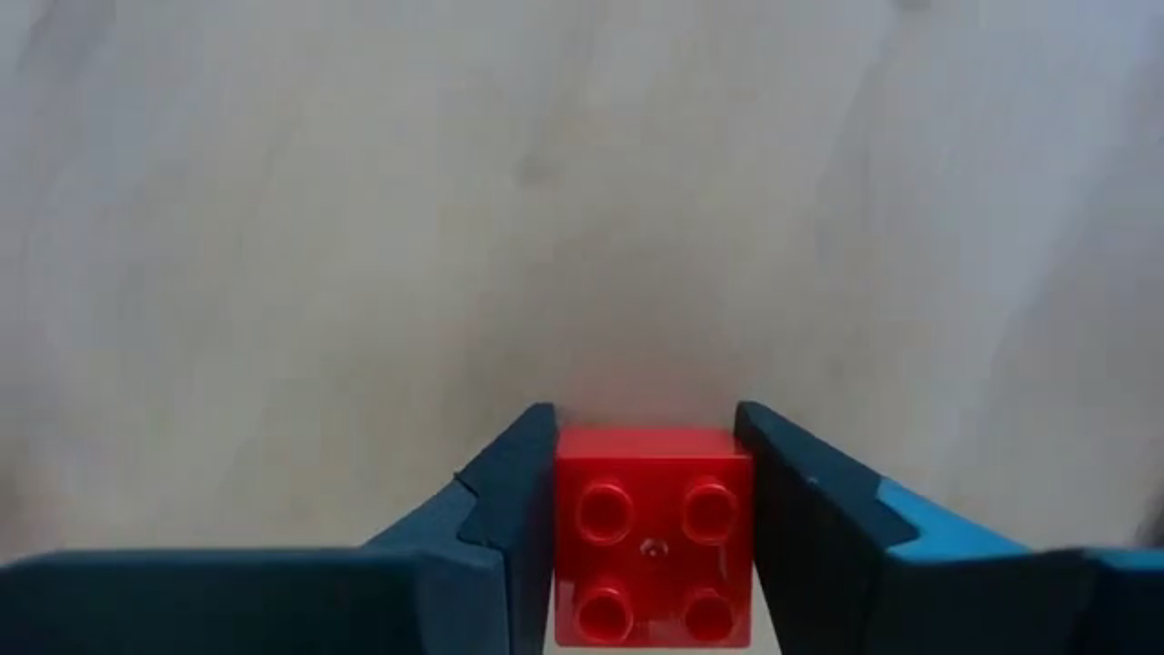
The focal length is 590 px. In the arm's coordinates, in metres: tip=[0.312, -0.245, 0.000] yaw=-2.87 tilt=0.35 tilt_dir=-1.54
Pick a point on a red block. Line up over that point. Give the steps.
Red block: pixel (652, 484)
Spot straight below the gripper: (641, 436)
Gap right in the image ~ -0.003 m
Gap up in the image ~ -0.002 m
Image right, in the arm's axes = (cos(yaw), sin(yaw)) = (cos(-2.87), sin(-2.87)) = (-0.963, -0.268)
Image up, in the arm's axes = (-sin(yaw), cos(yaw)) = (0.268, -0.963)
Move = gap right * image right + gap up * image up = -0.003 * (-0.963, -0.268) + (-0.002) * (0.268, -0.963) = (0.002, 0.003) m
Goal = tip + move = (0.312, -0.245) + (0.002, 0.003) = (0.314, -0.242) m
Length of the move = sqrt(0.002**2 + 0.003**2) = 0.004 m
Already lined up (within 0.02 m)? 0.004 < 0.02, so yes
